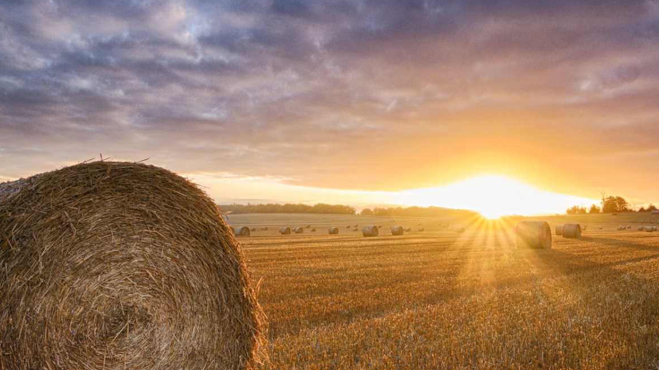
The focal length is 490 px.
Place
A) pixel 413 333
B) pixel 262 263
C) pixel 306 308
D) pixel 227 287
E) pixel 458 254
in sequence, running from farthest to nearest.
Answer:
1. pixel 458 254
2. pixel 262 263
3. pixel 306 308
4. pixel 413 333
5. pixel 227 287

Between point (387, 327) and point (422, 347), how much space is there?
1349 mm

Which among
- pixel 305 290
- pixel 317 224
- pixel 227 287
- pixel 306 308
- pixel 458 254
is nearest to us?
pixel 227 287

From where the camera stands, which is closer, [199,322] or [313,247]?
[199,322]

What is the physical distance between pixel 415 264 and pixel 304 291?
23.0 feet

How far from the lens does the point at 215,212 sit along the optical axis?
204 inches

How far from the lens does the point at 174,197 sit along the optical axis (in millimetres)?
4961

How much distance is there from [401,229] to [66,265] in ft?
147

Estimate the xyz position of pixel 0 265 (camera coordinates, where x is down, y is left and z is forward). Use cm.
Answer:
(62, 247, 392)

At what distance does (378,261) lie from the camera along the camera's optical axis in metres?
18.7

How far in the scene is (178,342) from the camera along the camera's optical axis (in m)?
4.64

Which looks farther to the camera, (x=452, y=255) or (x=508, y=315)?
(x=452, y=255)

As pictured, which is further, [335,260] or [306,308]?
[335,260]

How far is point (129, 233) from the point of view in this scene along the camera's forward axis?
4.62m

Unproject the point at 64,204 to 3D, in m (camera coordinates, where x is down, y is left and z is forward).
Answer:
(0.17, 2.20, 4.30)

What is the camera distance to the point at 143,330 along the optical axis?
4454mm

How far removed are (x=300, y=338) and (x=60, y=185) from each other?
403 cm

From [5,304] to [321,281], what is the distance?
9.66 m

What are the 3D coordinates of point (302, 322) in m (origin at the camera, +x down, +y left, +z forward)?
(2.37, 0.44, 8.38)

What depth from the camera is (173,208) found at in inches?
194

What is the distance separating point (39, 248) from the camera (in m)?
4.09

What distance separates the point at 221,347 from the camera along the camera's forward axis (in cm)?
491

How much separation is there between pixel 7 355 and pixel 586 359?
590 centimetres
